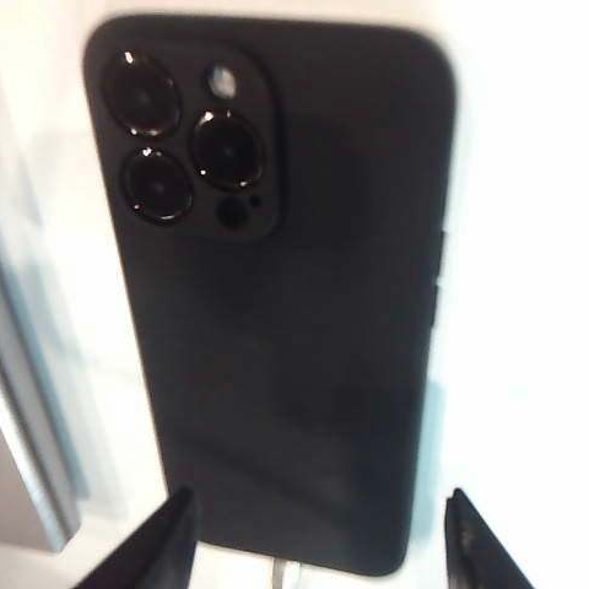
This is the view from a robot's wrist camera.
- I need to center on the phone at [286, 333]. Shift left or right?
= left
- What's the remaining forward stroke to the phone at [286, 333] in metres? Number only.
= 0.048
